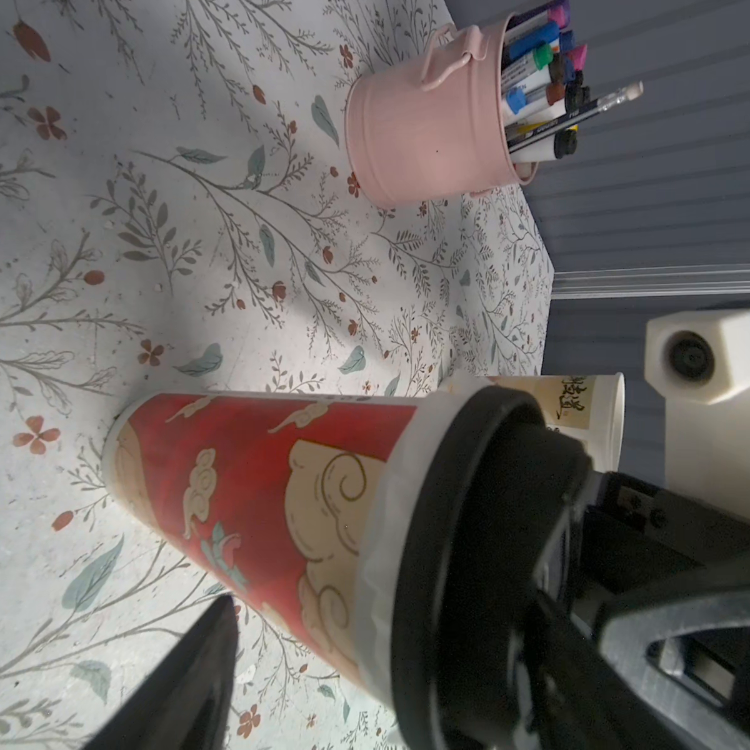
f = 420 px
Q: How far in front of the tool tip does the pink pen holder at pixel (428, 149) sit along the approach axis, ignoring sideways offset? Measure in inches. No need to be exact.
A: 10 inches.
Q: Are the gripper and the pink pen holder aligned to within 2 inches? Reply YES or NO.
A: NO.
